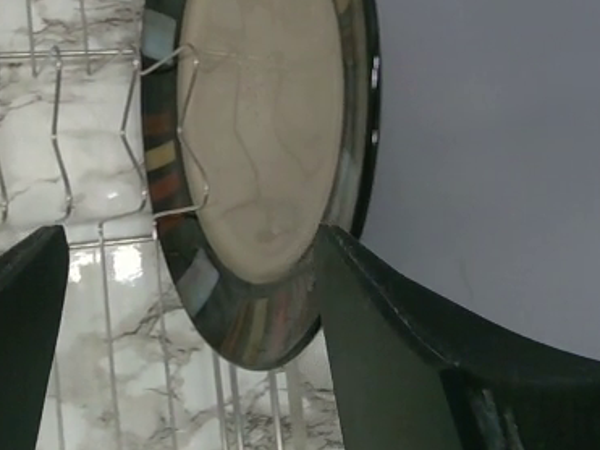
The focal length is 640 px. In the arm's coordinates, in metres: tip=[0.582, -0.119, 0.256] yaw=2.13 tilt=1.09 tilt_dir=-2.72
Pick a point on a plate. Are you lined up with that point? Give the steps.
Plate: pixel (259, 18)
Going straight down, the gripper lands at: (104, 270)
Gap right in the image ≈ 0.050 m
Gap up in the image ≈ 0.099 m
Image right, in the arm's axes = (cos(yaw), sin(yaw)) = (cos(2.13), sin(2.13)) = (-0.531, 0.848)
Image up, in the arm's axes = (-sin(yaw), cos(yaw)) = (-0.848, -0.531)
Move = gap right × image right + gap up × image up = 0.050 × (-0.531, 0.848) + 0.099 × (-0.848, -0.531) = (-0.111, -0.010) m
Goal = tip + move = (0.582, -0.119) + (-0.111, -0.010) = (0.471, -0.129) m
Distance to move = √((-0.111)² + (-0.010)²) = 0.111 m
Lined up (within 0.02 m)? 0.111 ≥ 0.02, so no
